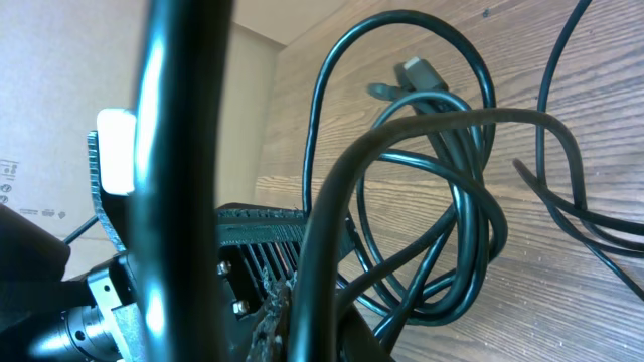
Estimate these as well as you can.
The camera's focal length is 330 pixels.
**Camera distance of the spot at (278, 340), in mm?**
62 millimetres

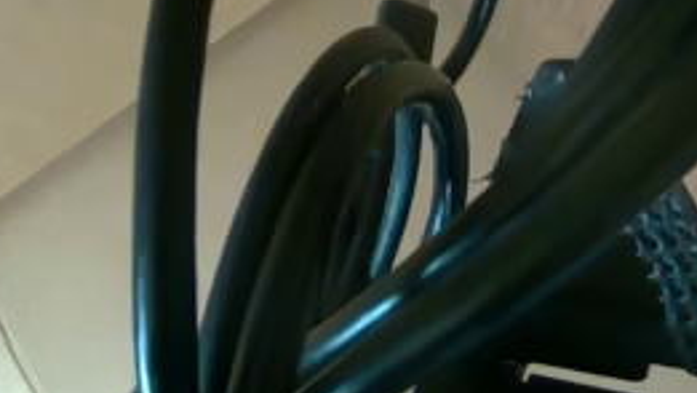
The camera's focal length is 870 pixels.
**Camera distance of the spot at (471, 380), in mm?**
203 millimetres

